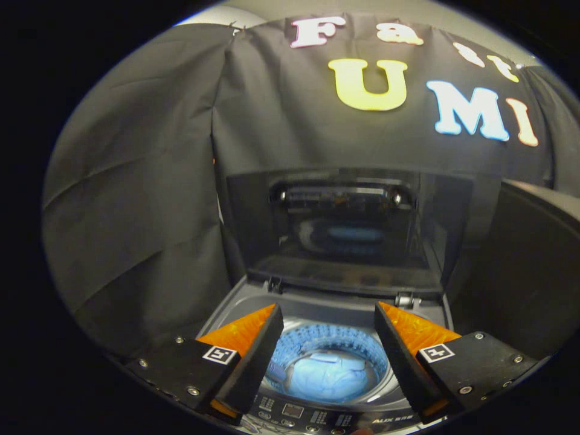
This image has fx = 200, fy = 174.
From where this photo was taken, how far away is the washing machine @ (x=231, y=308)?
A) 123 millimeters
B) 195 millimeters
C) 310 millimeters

C) 310 millimeters

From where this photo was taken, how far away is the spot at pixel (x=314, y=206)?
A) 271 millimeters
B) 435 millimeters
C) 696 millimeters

A) 271 millimeters

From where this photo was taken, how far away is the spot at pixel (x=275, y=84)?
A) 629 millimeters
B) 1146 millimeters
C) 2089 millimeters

A) 629 millimeters

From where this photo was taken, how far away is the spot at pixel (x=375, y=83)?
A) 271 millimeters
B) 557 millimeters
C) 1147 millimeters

B) 557 millimeters

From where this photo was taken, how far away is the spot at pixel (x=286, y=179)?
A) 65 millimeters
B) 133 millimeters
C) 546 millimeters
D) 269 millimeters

D) 269 millimeters

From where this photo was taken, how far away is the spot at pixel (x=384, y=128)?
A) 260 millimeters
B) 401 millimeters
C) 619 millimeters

C) 619 millimeters

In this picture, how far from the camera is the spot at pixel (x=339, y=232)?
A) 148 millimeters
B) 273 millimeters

B) 273 millimeters

